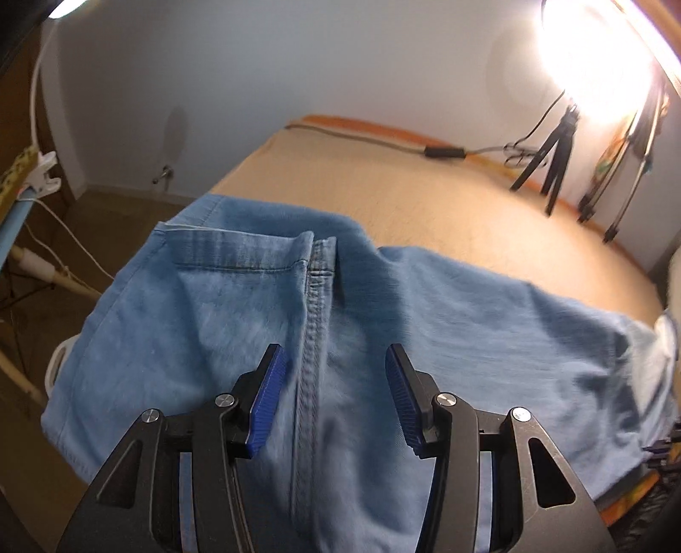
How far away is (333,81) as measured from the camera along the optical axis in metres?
0.41

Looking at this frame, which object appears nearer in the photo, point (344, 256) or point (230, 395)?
point (230, 395)

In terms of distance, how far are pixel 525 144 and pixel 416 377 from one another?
57.4 centimetres

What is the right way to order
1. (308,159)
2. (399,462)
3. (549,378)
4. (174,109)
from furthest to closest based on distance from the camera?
1. (174,109)
2. (308,159)
3. (549,378)
4. (399,462)

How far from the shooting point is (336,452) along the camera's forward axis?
0.11 meters

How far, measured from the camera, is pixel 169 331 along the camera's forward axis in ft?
0.48

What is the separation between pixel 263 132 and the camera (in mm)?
538

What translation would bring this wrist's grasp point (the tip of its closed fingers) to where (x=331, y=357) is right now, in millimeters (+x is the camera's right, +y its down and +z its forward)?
(-2, 5, 11)

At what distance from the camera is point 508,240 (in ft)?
0.84

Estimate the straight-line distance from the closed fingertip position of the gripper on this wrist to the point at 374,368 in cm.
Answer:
2.6

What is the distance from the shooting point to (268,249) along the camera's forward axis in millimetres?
174

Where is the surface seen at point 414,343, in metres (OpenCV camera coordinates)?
(0.048, 0.035, 0.150)

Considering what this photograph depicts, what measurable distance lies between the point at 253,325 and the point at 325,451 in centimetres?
8.4

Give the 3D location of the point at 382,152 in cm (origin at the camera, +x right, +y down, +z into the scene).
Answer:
(7.2, -20.4, 35.8)

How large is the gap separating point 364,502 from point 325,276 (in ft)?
0.45

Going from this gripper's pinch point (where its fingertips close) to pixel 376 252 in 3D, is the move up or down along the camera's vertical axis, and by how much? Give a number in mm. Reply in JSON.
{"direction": "up", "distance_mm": 57}

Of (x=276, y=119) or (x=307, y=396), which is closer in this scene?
(x=307, y=396)

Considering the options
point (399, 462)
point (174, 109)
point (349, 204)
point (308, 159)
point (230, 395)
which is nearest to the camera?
point (230, 395)

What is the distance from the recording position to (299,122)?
407 mm

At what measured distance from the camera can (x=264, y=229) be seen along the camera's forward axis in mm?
205

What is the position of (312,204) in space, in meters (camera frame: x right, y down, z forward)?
(-0.024, -0.082, 0.254)

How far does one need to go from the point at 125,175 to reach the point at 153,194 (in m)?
0.19

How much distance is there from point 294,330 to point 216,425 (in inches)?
3.36

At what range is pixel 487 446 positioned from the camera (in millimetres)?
60

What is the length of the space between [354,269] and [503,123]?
1.616 ft

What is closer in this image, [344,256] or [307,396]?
[307,396]

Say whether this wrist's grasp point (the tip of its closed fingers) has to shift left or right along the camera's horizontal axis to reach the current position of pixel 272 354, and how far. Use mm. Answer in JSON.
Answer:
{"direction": "left", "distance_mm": 26}
